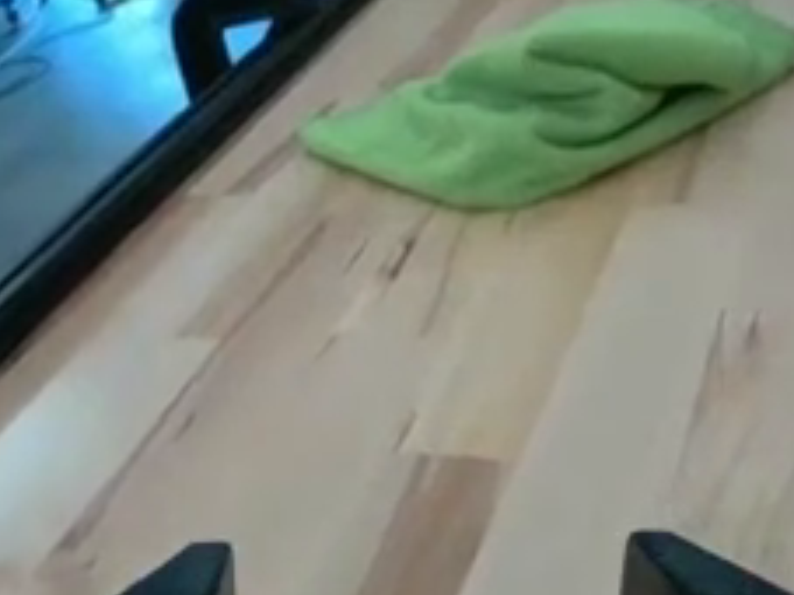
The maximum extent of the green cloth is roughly 16.9 cm.
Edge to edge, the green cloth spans 6.2 cm.
